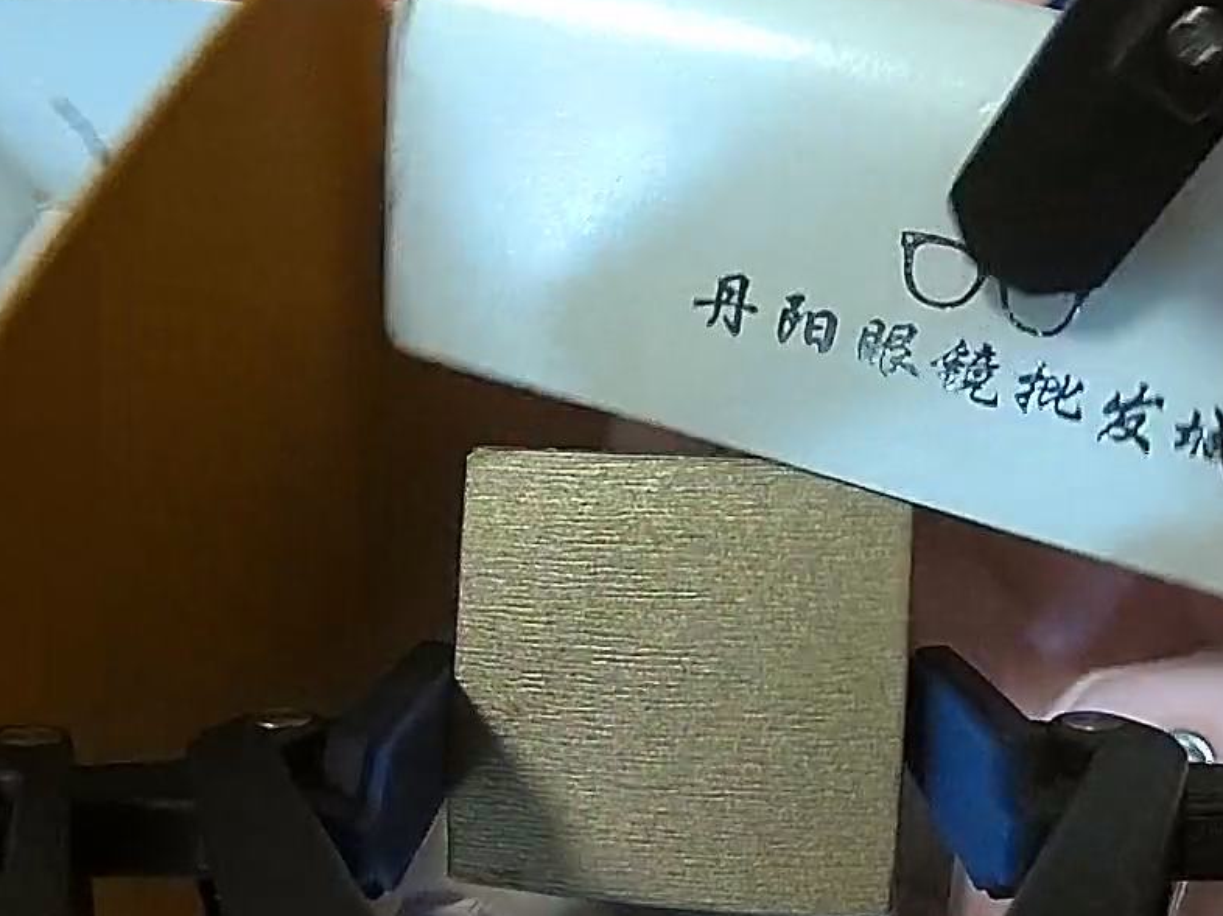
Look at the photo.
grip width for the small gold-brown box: 6 centimeters
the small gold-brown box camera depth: 14 centimeters
